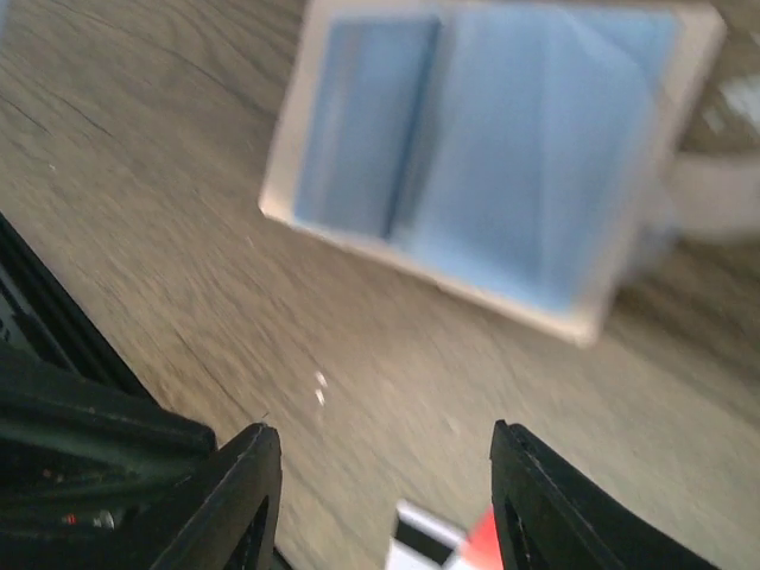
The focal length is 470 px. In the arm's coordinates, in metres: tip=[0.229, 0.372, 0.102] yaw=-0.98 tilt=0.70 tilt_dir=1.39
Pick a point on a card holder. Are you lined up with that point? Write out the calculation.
Card holder: pixel (511, 156)
Where the gripper would land, going straight down: (507, 384)
Gap right in the image ≈ 0.005 m
Gap up in the image ≈ 0.081 m
Image right, in the arm's axes = (cos(yaw), sin(yaw)) = (cos(-0.98), sin(-0.98)) = (0.557, -0.830)
Image up, in the arm's axes = (-sin(yaw), cos(yaw)) = (0.830, 0.557)
Move = gap right × image right + gap up × image up = 0.005 × (0.557, -0.830) + 0.081 × (0.830, 0.557) = (0.070, 0.041) m
Target = tip + move = (0.229, 0.372) + (0.070, 0.041) = (0.299, 0.413) m
Distance to move = √(0.070² + 0.041²) = 0.081 m
Lined up (within 0.02 m)? 0.081 ≥ 0.02, so no
